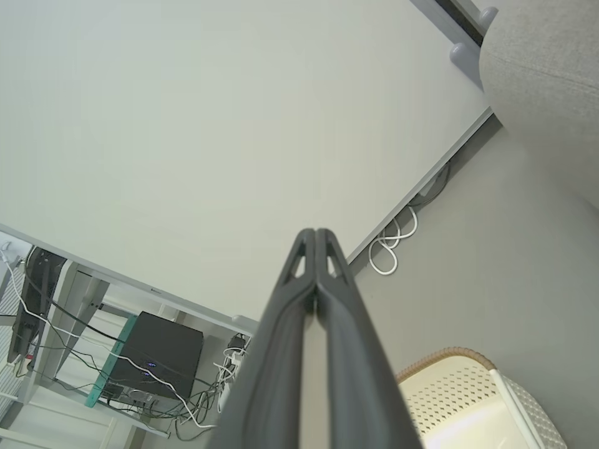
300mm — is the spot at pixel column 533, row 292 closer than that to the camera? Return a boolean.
False

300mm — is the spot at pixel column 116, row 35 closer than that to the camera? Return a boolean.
False

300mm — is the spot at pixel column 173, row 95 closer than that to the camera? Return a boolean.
False

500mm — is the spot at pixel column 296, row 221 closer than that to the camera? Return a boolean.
False

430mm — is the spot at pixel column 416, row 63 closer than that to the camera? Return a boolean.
False

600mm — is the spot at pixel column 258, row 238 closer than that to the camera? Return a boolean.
False

